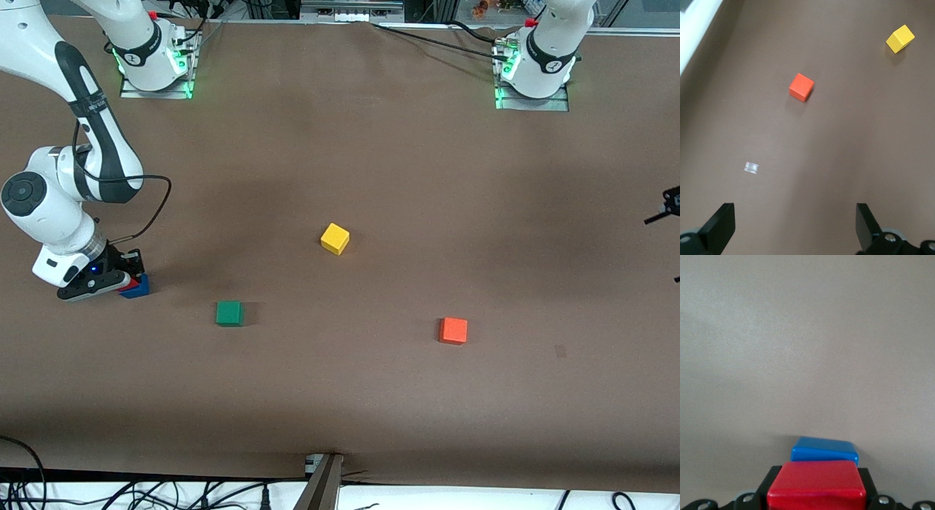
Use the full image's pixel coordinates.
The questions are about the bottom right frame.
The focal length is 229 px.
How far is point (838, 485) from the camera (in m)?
0.126
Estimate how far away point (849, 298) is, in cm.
21.3
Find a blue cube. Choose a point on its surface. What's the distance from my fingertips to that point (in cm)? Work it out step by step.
Where the fingertips would meet: at (821, 480), depth ≈ 16.4 cm
Blue cube: at (823, 450), depth ≈ 16.6 cm
Ahead = object depth - fingertip depth = 16.6 - 16.4 = 0.2 cm
Right of the fingertips ≈ 0.1 cm
Down from the fingertips ≈ -2.1 cm
Distance = sqrt(ahead^2 + right^2 + down^2) = sqrt(0.2^2 + 0.1^2 + (-2.1)^2) = 2.1 cm
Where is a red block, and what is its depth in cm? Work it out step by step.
Position in the image: (817, 497)
Edge pixels: (766, 499), (865, 499)
Apparent size = 865 - 766 = 99 px
True size ≈ 5.1 cm
Distance from the camera = focal length * true size / apparent size = 229 * 5.1 / 99 = 11.8 cm
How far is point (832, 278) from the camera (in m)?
0.213
